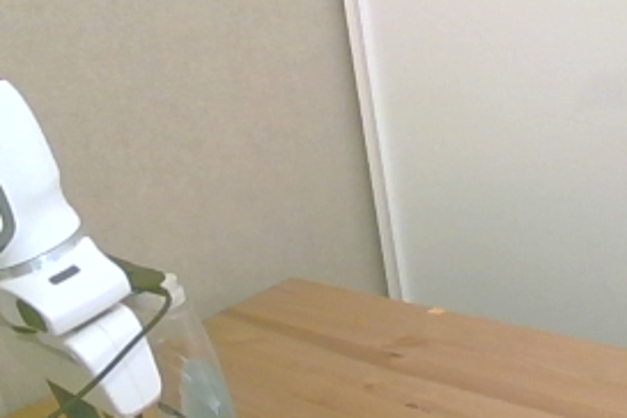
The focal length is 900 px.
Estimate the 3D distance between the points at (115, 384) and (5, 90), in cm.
22.0
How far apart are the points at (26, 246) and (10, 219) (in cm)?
4.0
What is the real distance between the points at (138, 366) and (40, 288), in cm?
8.8
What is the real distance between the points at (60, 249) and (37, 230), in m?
0.021
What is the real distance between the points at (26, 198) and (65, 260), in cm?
5.4
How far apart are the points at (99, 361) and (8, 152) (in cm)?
15.8
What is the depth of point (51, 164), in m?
0.656
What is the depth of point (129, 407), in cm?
64.3
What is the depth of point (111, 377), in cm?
63.1
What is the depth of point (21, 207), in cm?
63.1
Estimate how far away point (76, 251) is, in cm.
66.6
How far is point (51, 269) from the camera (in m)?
0.647
